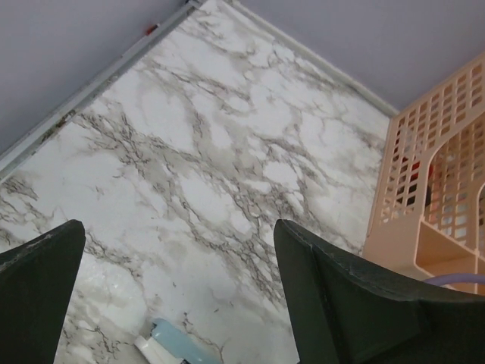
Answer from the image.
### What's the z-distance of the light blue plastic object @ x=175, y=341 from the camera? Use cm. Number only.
31.8

